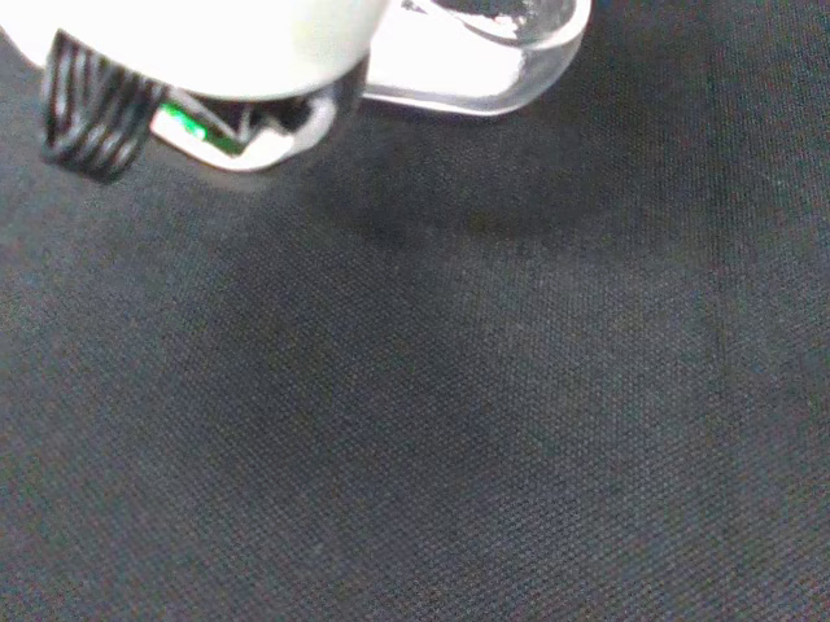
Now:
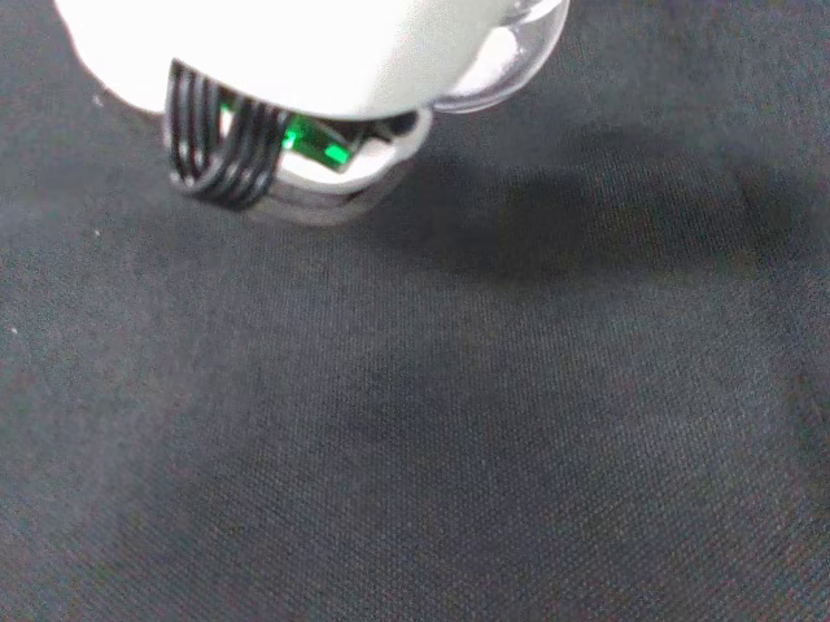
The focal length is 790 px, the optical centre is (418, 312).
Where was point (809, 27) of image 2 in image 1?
out of view
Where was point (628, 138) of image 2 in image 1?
out of view
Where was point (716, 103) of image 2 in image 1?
out of view
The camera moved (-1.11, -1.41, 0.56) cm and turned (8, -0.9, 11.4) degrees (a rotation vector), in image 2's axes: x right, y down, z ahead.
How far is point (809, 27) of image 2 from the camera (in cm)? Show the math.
In image 1: out of view, so can't triangulate
Estimated depth ≈ 17.0 cm
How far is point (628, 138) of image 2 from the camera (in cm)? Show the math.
In image 1: out of view, so can't triangulate
Estimated depth ≈ 15.7 cm
